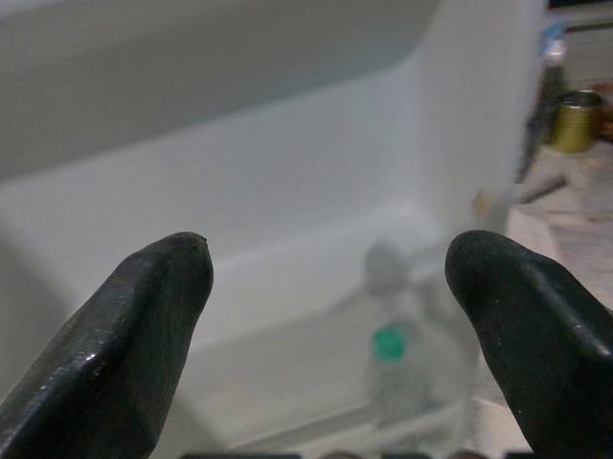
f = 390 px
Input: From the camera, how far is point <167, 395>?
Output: around 0.071 metres
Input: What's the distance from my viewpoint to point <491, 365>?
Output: around 0.089 metres
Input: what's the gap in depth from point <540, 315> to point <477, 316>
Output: around 0.022 metres
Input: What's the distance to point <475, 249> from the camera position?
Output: around 0.089 metres
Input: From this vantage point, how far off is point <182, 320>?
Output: around 0.082 metres
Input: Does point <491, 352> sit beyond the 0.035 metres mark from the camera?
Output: yes
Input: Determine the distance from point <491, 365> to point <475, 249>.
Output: around 0.027 metres
